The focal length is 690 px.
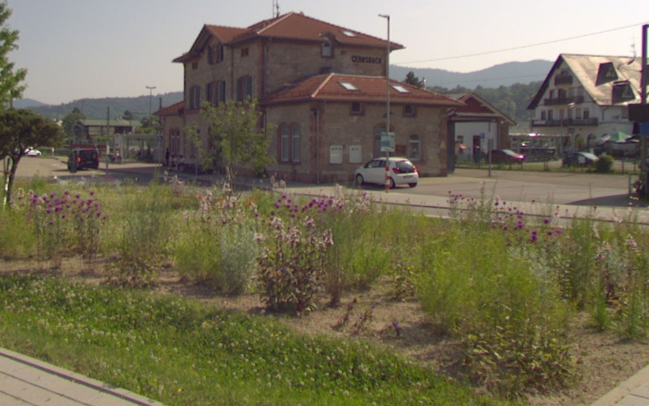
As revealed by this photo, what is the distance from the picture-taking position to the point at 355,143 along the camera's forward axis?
127 feet

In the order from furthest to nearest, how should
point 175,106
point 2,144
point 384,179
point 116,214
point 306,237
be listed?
point 175,106 > point 384,179 > point 116,214 > point 2,144 > point 306,237

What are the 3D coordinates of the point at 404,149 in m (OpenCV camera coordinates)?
(4.50, -3.03, 40.42)

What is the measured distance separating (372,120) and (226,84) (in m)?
11.9

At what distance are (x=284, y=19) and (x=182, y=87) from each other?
11.7m

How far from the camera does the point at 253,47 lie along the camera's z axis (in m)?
42.4

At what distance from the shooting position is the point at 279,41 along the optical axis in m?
42.3

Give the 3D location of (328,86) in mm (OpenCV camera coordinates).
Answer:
(215, -6347, 38625)

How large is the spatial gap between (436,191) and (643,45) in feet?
85.2

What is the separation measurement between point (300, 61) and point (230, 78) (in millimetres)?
5223

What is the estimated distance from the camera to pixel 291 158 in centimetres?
3967

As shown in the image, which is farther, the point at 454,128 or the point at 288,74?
the point at 454,128

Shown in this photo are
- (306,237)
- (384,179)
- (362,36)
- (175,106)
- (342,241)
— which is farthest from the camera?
(175,106)

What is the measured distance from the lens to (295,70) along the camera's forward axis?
43.1m

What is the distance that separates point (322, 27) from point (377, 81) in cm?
745

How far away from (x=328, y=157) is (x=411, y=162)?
463 cm

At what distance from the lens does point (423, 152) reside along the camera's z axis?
41.2m

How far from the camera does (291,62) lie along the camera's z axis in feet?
141

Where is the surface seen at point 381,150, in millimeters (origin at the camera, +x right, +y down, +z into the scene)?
(2573, -2377, 32342)

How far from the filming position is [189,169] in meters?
47.9

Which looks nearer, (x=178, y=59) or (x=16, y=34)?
(x=16, y=34)

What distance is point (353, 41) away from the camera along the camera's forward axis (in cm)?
4490

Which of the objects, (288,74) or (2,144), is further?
(288,74)
